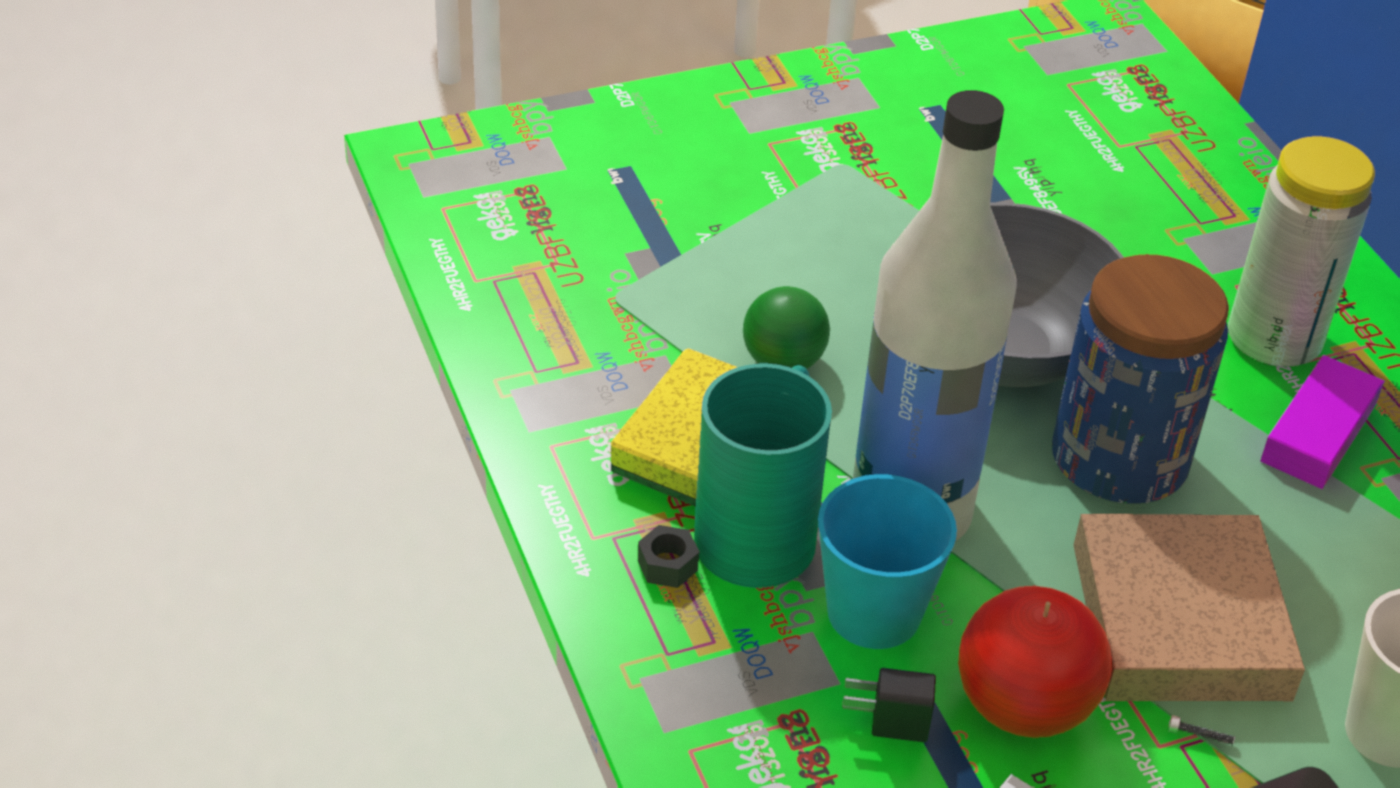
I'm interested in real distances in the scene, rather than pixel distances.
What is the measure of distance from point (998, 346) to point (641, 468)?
0.244 metres

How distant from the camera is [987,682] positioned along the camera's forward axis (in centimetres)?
115.5

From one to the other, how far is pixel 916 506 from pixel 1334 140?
37.9cm

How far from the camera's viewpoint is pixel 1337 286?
137.8cm

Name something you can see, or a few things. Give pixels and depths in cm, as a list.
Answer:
- ball [786,328]: 135.6 cm
- box [1188,607]: 122.5 cm

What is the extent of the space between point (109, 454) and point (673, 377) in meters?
1.022

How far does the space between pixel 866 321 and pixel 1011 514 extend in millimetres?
191

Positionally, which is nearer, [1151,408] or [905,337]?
[905,337]

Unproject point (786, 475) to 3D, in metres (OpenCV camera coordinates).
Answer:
(0.049, 0.046, 1.201)

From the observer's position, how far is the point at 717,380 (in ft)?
4.029

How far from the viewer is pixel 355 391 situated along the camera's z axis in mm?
2267

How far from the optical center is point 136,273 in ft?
7.836

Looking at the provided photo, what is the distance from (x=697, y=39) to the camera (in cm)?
276.4

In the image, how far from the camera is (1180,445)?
1.290m

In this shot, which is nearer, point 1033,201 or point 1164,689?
point 1164,689

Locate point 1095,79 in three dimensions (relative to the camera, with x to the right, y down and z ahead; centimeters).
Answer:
(30.6, -24.3, 165.5)

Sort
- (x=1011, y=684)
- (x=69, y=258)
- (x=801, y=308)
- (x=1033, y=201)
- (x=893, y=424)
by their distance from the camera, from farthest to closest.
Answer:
(x=69, y=258)
(x=1033, y=201)
(x=801, y=308)
(x=893, y=424)
(x=1011, y=684)

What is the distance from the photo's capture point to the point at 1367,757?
1.190m
